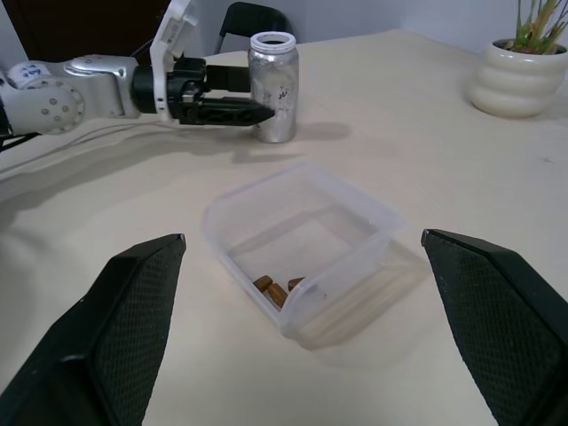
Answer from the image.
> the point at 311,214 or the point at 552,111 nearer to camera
the point at 311,214
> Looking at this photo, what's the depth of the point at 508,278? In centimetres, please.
about 6.7 cm
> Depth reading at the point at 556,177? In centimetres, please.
about 33.3 cm
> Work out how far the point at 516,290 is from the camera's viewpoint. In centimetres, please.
about 6.5 cm
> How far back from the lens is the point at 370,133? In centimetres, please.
about 41.2 cm
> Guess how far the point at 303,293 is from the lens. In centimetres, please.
about 20.5 cm
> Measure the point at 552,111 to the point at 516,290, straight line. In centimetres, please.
about 50.3 cm
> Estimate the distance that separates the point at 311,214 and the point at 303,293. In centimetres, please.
about 11.1 cm
